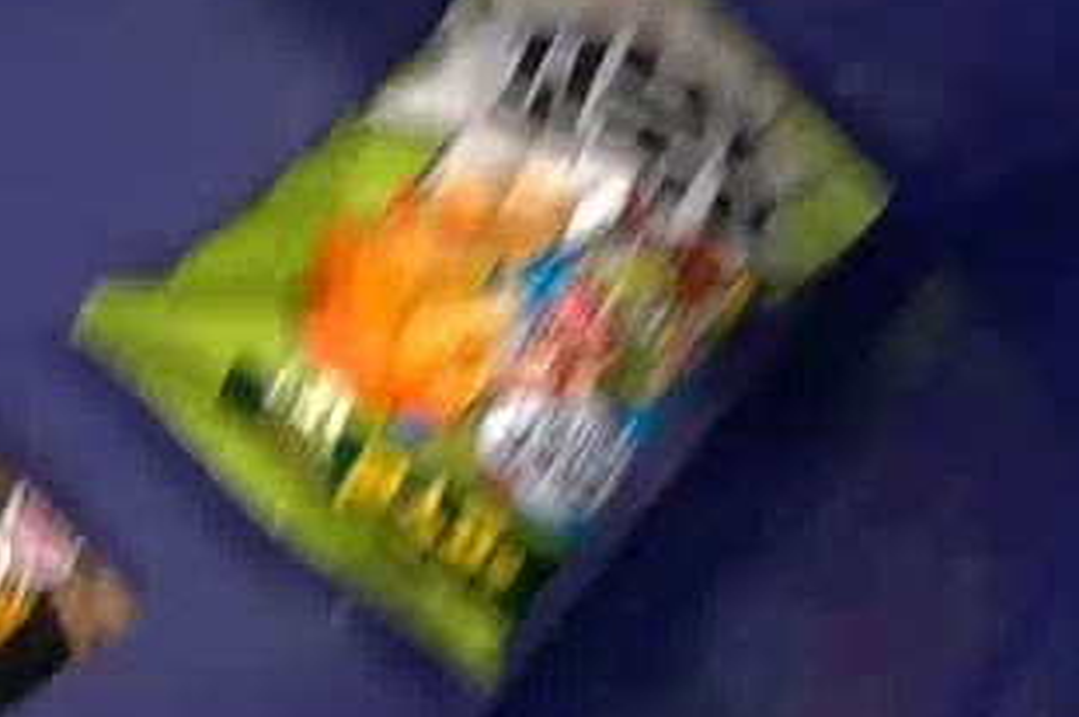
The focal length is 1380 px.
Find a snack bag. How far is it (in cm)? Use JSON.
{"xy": [422, 353], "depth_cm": 40.4}
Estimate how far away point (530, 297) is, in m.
0.417
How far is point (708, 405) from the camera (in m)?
0.454
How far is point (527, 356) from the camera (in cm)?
41.4
